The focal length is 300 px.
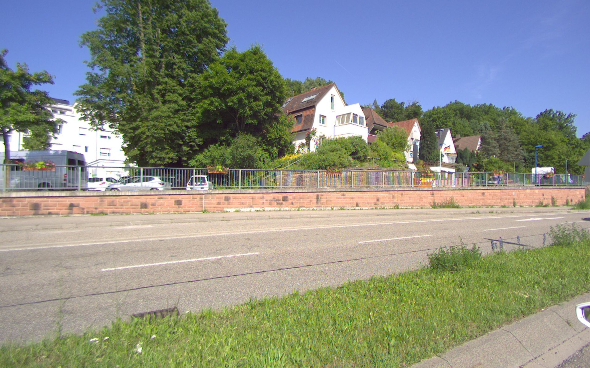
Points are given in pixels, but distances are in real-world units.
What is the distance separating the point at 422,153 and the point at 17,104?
5955cm

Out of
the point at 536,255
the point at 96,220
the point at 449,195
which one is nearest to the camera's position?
the point at 536,255

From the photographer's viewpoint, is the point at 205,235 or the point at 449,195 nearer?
the point at 205,235

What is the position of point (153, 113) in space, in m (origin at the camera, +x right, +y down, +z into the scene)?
(-11.87, -5.79, 25.03)

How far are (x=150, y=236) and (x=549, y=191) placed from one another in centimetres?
3154

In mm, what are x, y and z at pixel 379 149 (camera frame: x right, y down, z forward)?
(8028, -3464, 29431)

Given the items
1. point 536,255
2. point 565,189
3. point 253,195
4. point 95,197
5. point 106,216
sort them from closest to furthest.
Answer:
point 536,255, point 106,216, point 95,197, point 253,195, point 565,189

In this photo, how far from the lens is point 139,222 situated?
36.2 feet

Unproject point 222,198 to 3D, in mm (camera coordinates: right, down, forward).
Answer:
(-3796, 607, 15316)

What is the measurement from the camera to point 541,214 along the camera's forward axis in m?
16.6

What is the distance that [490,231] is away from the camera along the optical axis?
10219 mm

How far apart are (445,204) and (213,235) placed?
17.6m

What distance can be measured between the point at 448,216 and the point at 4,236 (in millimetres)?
16973

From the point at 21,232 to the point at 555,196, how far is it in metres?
35.6

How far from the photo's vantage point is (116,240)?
7791mm

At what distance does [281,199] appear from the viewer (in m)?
16.7

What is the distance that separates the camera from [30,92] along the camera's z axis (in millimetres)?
13700

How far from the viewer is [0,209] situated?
1119 cm

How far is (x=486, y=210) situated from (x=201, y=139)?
2850 centimetres

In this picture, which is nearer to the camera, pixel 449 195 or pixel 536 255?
pixel 536 255

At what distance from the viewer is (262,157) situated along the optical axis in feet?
91.2

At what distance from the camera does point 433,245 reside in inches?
295

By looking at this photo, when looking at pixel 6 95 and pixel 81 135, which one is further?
pixel 81 135
